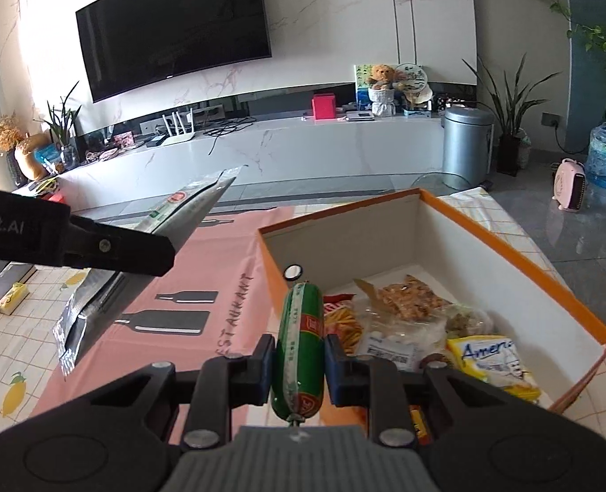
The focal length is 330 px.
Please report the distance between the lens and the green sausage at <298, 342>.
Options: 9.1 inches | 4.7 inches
4.7 inches
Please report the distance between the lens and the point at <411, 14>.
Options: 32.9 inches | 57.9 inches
57.9 inches
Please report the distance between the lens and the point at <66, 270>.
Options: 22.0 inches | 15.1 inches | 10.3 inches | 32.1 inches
22.0 inches
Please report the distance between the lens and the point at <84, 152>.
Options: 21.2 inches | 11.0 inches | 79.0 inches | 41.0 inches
79.0 inches
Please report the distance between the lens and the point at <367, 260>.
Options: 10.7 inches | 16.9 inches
16.9 inches
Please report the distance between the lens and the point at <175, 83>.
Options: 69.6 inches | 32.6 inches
69.6 inches
